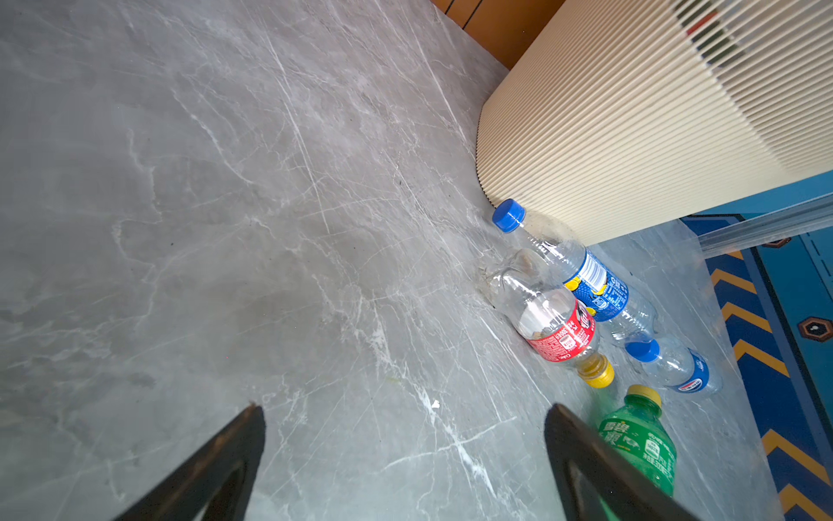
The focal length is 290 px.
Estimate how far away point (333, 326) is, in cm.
21.8
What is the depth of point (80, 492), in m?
0.137
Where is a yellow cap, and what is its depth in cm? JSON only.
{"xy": [643, 391], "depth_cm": 31.9}
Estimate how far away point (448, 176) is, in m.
0.335
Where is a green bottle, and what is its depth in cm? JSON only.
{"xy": [631, 431], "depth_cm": 27.9}
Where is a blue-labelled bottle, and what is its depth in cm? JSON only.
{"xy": [620, 308], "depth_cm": 32.1}
